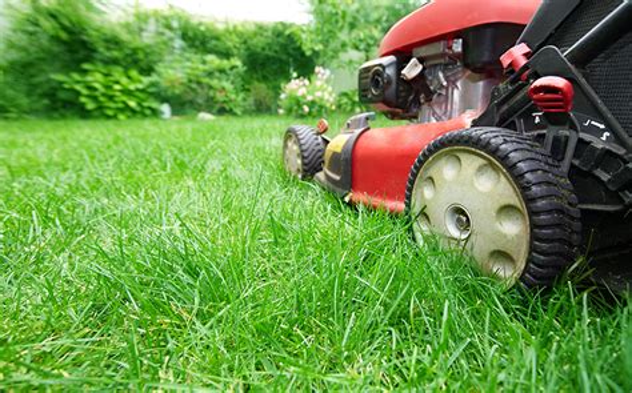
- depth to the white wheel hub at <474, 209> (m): 0.724
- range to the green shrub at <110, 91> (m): 4.683
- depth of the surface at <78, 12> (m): 4.673
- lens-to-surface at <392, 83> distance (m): 1.137
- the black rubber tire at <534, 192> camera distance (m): 0.636
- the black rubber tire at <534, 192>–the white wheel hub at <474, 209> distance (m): 0.100
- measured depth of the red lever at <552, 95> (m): 0.653
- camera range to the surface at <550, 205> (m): 0.630
